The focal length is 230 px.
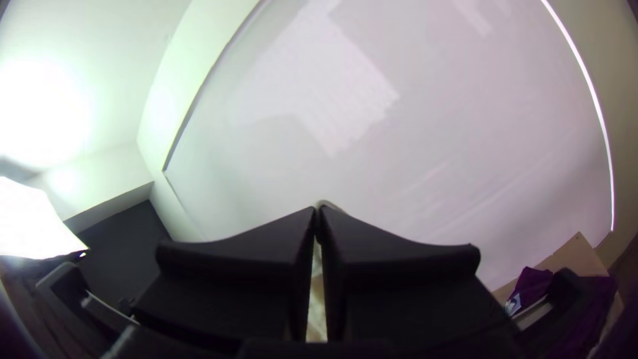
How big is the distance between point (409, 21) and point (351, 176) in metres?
0.492

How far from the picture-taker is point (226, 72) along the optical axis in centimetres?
80.5

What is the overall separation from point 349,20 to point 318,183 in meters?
0.525

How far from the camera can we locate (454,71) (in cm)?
50.3

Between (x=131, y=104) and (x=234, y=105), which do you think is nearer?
(x=234, y=105)

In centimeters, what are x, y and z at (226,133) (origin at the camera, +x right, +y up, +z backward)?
(-37.7, 7.5, -87.6)

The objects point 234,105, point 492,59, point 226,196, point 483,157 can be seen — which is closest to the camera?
point 492,59

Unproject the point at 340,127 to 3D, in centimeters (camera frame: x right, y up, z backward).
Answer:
(6.2, 7.3, -67.5)

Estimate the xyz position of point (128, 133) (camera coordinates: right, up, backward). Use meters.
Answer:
(-1.380, 0.134, -1.217)

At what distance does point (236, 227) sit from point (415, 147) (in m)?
0.859

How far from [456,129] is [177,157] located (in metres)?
1.290

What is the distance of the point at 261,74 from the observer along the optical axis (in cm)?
74.3

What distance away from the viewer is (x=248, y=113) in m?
0.804

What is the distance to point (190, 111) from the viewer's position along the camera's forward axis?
94.9 centimetres

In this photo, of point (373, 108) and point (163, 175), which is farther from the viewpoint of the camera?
point (163, 175)

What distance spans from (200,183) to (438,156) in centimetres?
105.7

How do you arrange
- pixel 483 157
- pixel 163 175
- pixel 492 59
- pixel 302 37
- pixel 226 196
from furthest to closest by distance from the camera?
pixel 163 175 > pixel 226 196 > pixel 302 37 > pixel 483 157 > pixel 492 59

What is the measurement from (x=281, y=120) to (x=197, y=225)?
0.916 m

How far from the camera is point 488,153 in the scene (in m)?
0.510

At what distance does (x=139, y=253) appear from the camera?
1194 mm

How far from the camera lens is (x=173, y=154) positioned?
1.100 meters

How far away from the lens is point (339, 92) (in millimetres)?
650

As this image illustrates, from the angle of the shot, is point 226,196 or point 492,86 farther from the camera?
point 226,196
